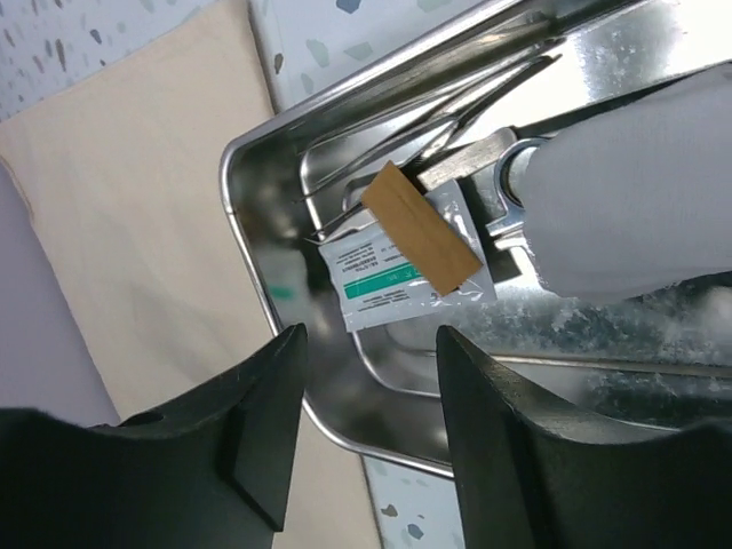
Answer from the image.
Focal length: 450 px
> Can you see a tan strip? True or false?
true
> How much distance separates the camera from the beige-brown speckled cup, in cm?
no beige-brown speckled cup in view
